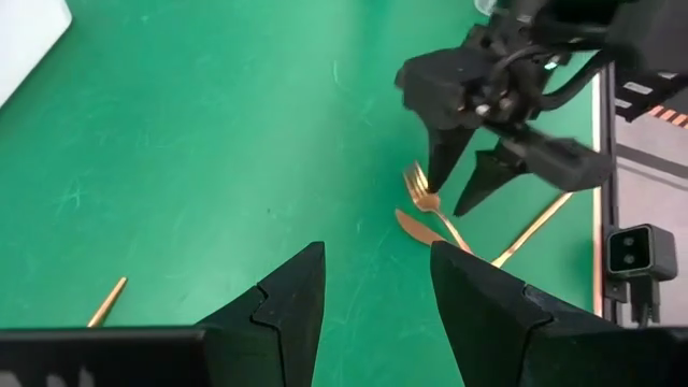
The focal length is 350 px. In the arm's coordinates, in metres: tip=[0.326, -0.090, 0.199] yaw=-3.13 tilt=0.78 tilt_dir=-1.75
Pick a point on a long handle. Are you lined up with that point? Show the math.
Long handle: at (443, 218)
Where the gripper would land if lowered vertically: (316, 316)
Offset right in the picture ~ 0.123 m
Offset up in the picture ~ 0.094 m
Picture right, in the arm's axes = (cos(yaw), sin(yaw)) = (cos(-3.13), sin(-3.13)) = (-1.000, -0.012)
Picture up, in the arm's axes = (-sin(yaw), cos(yaw)) = (0.012, -1.000)
Move = offset right * picture right + offset up * picture up = 0.123 * (-1.000, -0.012) + 0.094 * (0.012, -1.000) = (-0.122, -0.095) m
Target = tip + move = (0.326, -0.090) + (-0.122, -0.095) = (0.204, -0.185) m
Distance to move = sqrt((-0.122)**2 + (-0.095)**2) = 0.155 m
Lined up (within 0.02 m)? 0.155 >= 0.02, so no
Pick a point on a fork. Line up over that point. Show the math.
Fork: at (426, 200)
Where the gripper would land if lowered vertically: (316, 316)
Offset right in the picture ~ 0.105 m
Offset up in the picture ~ 0.111 m
Picture right, in the arm's axes = (cos(yaw), sin(yaw)) = (cos(-3.13), sin(-3.13)) = (-1.000, -0.012)
Picture up, in the arm's axes = (-sin(yaw), cos(yaw)) = (0.012, -1.000)
Move = offset right * picture right + offset up * picture up = 0.105 * (-1.000, -0.012) + 0.111 * (0.012, -1.000) = (-0.104, -0.112) m
Target = tip + move = (0.326, -0.090) + (-0.104, -0.112) = (0.222, -0.202) m
Distance to move = sqrt((-0.104)**2 + (-0.112)**2) = 0.153 m
Lined up to begin with (within 0.02 m)? 0.153 >= 0.02, so no
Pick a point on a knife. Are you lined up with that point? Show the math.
Knife: at (414, 227)
Where the gripper would land if lowered vertically: (316, 316)
Offset right in the picture ~ 0.092 m
Offset up in the picture ~ 0.083 m
Picture right, in the arm's axes = (cos(yaw), sin(yaw)) = (cos(-3.13), sin(-3.13)) = (-1.000, -0.012)
Picture up, in the arm's axes = (-sin(yaw), cos(yaw)) = (0.012, -1.000)
Move = offset right * picture right + offset up * picture up = 0.092 * (-1.000, -0.012) + 0.083 * (0.012, -1.000) = (-0.091, -0.084) m
Target = tip + move = (0.326, -0.090) + (-0.091, -0.084) = (0.235, -0.174) m
Distance to move = sqrt((-0.091)**2 + (-0.084)**2) = 0.124 m
Lined up (within 0.02 m)? 0.124 >= 0.02, so no
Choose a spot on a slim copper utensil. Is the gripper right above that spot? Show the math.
Slim copper utensil: at (101, 313)
Where the gripper would land if lowered vertically: (316, 316)
Offset right in the picture ~ -0.166 m
Offset up in the picture ~ -0.001 m
Picture right, in the arm's axes = (cos(yaw), sin(yaw)) = (cos(-3.13), sin(-3.13)) = (-1.000, -0.012)
Picture up, in the arm's axes = (-sin(yaw), cos(yaw)) = (0.012, -1.000)
Move = offset right * picture right + offset up * picture up = -0.166 * (-1.000, -0.012) + (-0.001) * (0.012, -1.000) = (0.166, 0.003) m
Target = tip + move = (0.326, -0.090) + (0.166, 0.003) = (0.492, -0.087) m
Distance to move = sqrt(0.166**2 + 0.003**2) = 0.166 m
Lined up (within 0.02 m)? 0.166 >= 0.02, so no
